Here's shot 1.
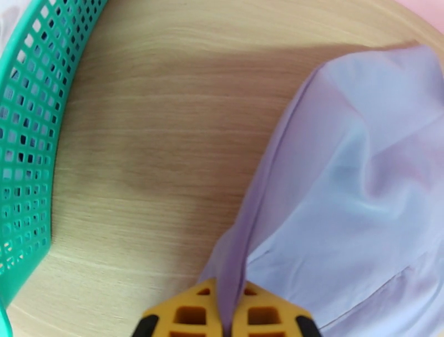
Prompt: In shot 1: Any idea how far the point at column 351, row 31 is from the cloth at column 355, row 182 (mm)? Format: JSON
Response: {"value_mm": 153}

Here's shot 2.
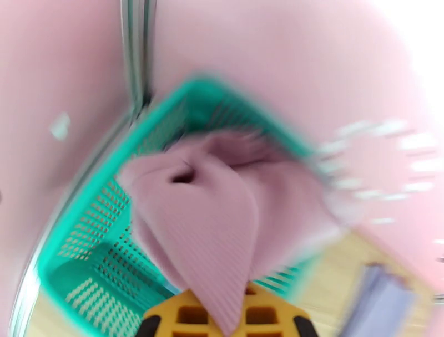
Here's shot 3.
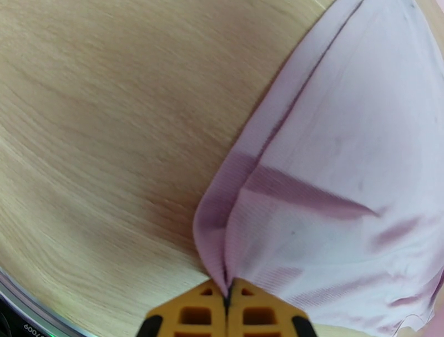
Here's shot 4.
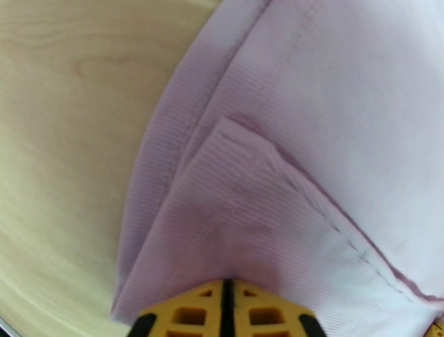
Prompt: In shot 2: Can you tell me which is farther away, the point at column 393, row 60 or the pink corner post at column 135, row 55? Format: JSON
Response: {"value": "pink corner post at column 135, row 55"}

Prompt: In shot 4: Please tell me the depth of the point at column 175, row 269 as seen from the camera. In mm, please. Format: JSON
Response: {"value_mm": 84}

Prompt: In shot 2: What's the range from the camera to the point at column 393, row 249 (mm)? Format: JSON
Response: {"value_mm": 416}

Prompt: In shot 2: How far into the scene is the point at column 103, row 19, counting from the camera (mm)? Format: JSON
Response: {"value_mm": 195}

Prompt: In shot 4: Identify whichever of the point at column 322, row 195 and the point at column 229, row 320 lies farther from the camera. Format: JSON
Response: {"value": "point at column 322, row 195"}

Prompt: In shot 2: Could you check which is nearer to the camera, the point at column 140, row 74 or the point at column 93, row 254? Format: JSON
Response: {"value": "point at column 93, row 254"}

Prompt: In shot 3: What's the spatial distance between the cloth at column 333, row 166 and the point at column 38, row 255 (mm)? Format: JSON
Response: {"value_mm": 186}

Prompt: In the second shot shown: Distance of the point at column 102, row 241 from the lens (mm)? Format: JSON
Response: {"value_mm": 290}

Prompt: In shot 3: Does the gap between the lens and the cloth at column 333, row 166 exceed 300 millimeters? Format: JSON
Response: {"value": false}

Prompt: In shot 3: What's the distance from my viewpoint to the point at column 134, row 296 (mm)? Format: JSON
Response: {"value_mm": 110}

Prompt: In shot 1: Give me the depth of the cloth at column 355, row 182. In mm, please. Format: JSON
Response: {"value_mm": 160}

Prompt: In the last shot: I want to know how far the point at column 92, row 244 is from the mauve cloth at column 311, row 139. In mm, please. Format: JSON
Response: {"value_mm": 98}

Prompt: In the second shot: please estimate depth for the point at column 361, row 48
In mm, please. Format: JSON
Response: {"value_mm": 165}

